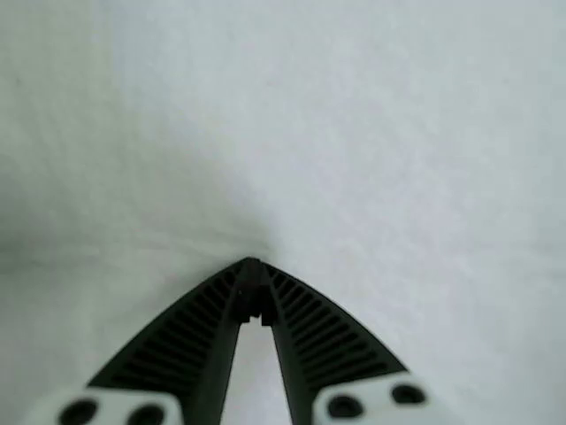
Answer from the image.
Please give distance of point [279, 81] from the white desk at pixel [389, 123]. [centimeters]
~3.3 centimeters
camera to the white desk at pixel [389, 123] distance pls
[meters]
The white desk at pixel [389, 123] sits about 0.113 meters away.
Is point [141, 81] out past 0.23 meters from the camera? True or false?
False
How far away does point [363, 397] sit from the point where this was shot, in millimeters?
The camera is 75 millimeters from point [363, 397].
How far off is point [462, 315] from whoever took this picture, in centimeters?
13.0 centimeters or so.
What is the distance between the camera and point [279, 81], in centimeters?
Close to 10.9 centimeters.
